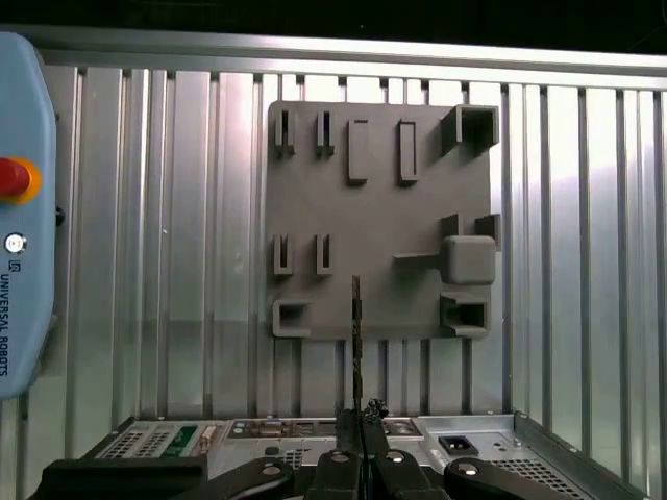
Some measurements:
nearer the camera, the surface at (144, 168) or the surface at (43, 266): the surface at (43, 266)
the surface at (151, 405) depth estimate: 0.365m
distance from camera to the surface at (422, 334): 0.380m
